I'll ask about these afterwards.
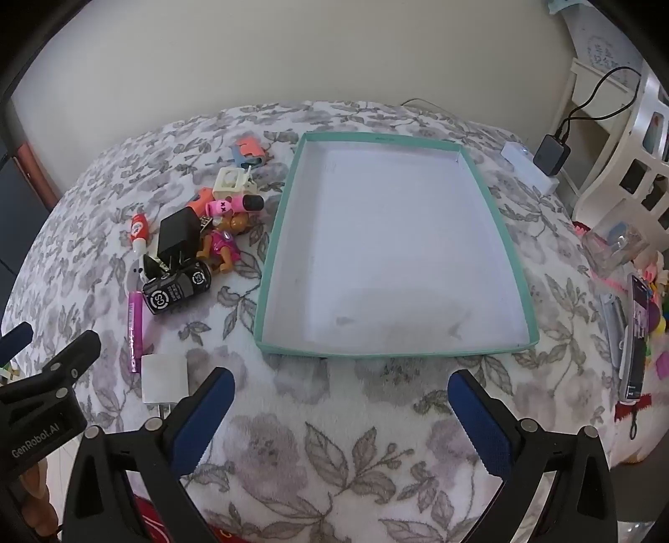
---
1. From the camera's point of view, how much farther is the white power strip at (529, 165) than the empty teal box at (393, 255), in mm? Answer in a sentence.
The extra depth of the white power strip at (529, 165) over the empty teal box at (393, 255) is 66 millimeters.
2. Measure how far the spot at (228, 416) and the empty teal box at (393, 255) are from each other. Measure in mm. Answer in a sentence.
The 3D distance between the spot at (228, 416) and the empty teal box at (393, 255) comes to 202 millimeters.
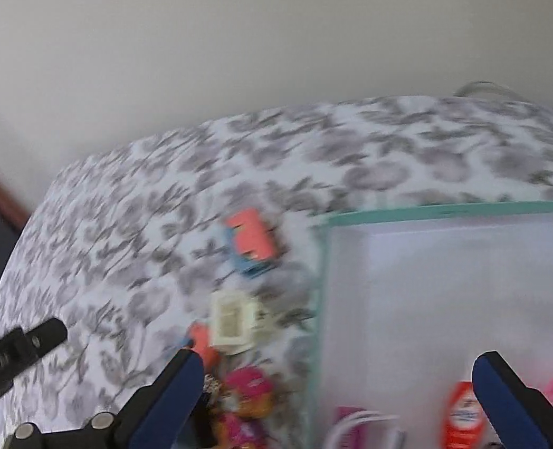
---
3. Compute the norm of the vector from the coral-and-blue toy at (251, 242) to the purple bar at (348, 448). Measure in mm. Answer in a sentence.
The straight-line distance between the coral-and-blue toy at (251, 242) and the purple bar at (348, 448) is 203 millimeters.
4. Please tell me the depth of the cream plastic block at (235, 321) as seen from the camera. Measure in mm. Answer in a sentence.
Along the camera's viewing axis, the cream plastic block at (235, 321) is 265 millimeters out.
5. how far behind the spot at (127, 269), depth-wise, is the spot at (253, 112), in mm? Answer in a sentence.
Behind the spot at (127, 269), at a greater camera distance, sits the spot at (253, 112), by 110 millimeters.
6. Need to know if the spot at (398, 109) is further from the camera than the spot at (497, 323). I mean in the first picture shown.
Yep
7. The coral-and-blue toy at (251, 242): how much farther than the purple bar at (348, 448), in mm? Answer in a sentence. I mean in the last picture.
The difference in camera distance, the coral-and-blue toy at (251, 242) minus the purple bar at (348, 448), is 135 millimeters.
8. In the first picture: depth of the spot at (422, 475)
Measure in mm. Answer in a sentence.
Relative to the camera, the spot at (422, 475) sits at a depth of 149 millimeters.
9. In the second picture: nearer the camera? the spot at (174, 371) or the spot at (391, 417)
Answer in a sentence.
Measured from the camera, the closer of the spot at (174, 371) and the spot at (391, 417) is the spot at (174, 371).
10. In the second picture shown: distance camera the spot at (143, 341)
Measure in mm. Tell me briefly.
The spot at (143, 341) is at a depth of 317 millimeters.
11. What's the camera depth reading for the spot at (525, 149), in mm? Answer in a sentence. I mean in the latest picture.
Looking through the camera, the spot at (525, 149) is about 278 millimeters away.
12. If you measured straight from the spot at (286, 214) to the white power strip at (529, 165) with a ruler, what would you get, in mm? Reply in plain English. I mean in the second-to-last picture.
Straight-line distance, the spot at (286, 214) to the white power strip at (529, 165): 400 millimeters.
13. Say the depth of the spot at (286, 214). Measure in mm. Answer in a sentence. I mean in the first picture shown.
The z-distance from the camera to the spot at (286, 214) is 255 millimeters.
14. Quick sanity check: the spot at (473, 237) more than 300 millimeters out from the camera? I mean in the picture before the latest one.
Nope
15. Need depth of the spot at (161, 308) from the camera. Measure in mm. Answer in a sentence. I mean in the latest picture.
The range from the camera to the spot at (161, 308) is 333 millimeters.
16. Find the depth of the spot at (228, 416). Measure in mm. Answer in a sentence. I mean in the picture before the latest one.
Along the camera's viewing axis, the spot at (228, 416) is 172 millimeters out.
